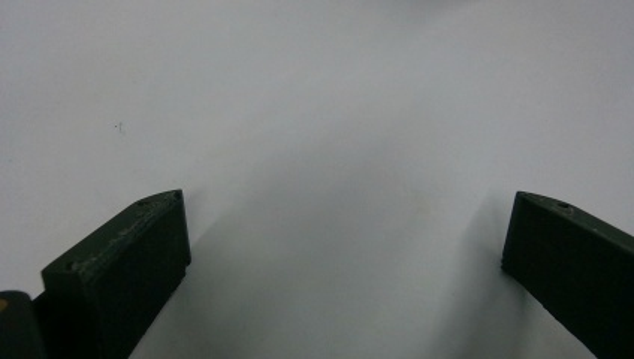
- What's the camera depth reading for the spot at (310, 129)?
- 0.12 metres
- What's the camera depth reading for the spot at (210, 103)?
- 0.13 metres
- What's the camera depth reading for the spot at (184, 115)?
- 0.13 metres
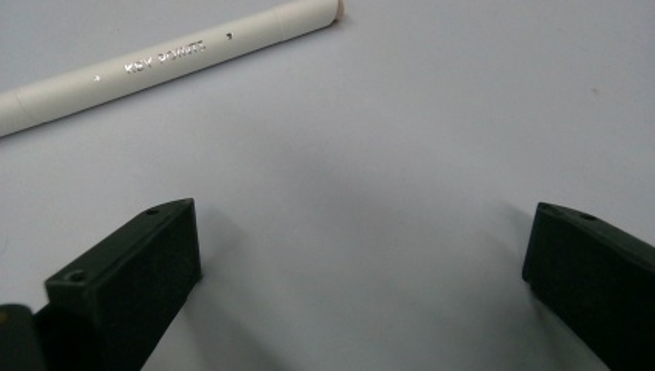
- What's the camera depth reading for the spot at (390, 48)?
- 0.13 metres
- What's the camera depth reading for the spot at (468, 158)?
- 0.11 metres
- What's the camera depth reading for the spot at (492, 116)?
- 0.12 metres
